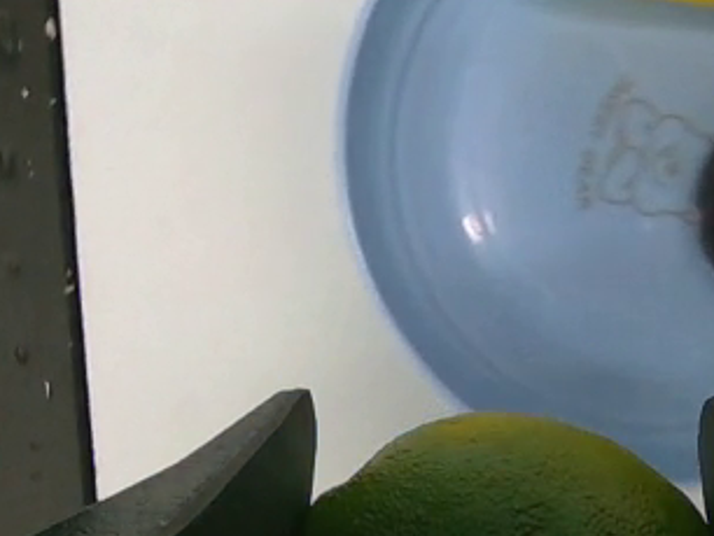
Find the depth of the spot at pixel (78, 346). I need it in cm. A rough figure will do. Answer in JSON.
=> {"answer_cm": 29}
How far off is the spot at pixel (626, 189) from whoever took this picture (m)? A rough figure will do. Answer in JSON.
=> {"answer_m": 0.28}
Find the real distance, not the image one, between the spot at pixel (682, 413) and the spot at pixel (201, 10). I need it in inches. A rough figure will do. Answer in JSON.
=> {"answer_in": 7}
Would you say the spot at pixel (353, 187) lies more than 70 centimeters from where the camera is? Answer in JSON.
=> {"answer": false}
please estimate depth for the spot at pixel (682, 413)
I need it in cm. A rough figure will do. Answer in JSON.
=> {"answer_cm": 27}
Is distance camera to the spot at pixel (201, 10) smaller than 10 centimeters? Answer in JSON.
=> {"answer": false}
